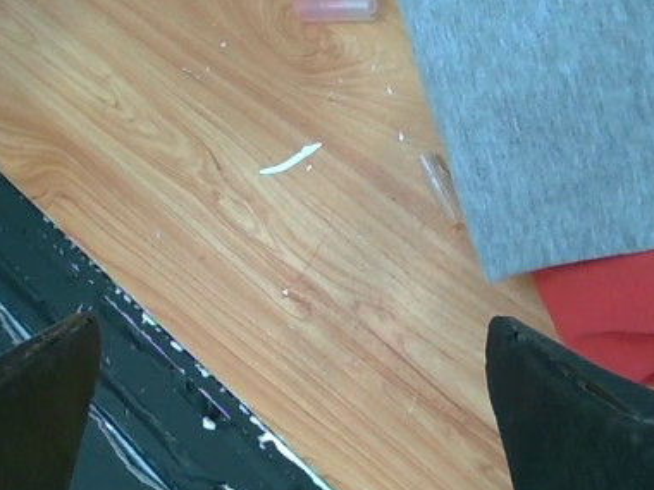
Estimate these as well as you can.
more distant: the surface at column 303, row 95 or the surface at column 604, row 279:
the surface at column 303, row 95
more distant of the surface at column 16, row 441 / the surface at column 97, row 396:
the surface at column 97, row 396
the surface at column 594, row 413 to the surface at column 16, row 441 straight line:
88mm
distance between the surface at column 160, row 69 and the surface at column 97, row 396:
181mm
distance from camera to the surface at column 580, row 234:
228mm
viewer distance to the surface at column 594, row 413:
97mm
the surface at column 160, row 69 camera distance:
353mm
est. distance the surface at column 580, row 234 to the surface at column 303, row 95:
145mm
